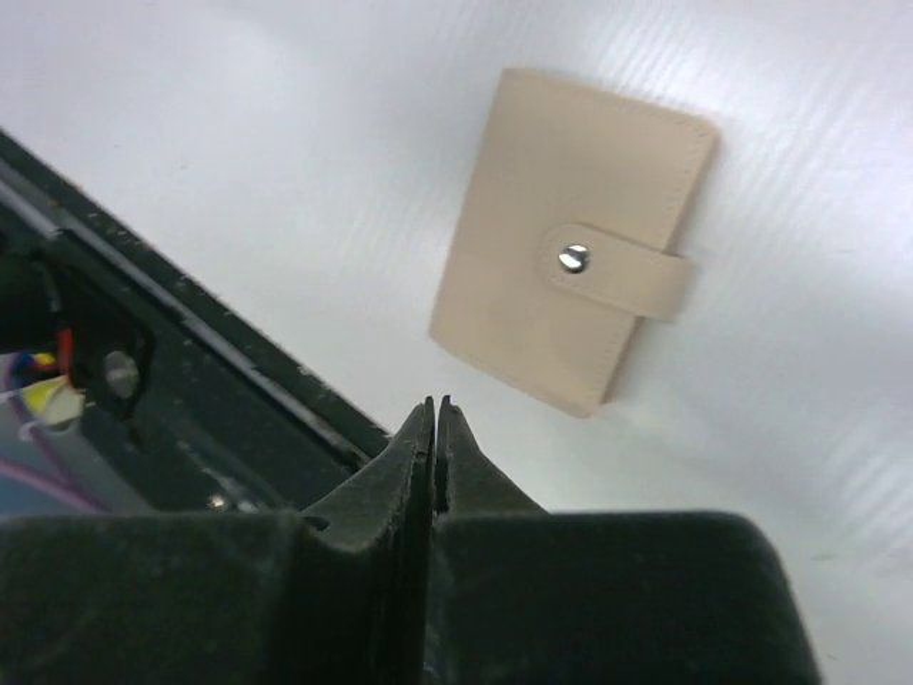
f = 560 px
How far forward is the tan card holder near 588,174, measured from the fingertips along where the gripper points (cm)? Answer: 8.6
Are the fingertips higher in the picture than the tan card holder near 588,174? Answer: no
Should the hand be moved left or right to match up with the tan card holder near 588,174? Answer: right
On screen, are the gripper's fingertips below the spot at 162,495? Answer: no
